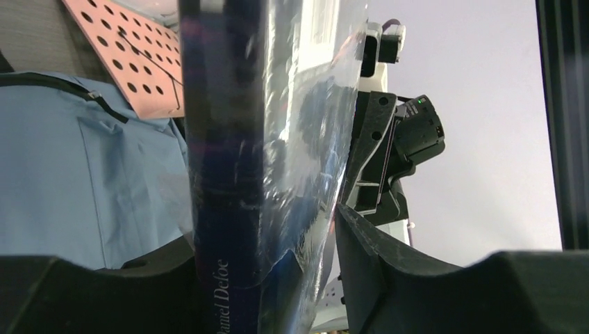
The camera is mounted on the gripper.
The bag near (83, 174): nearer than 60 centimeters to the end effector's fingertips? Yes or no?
yes
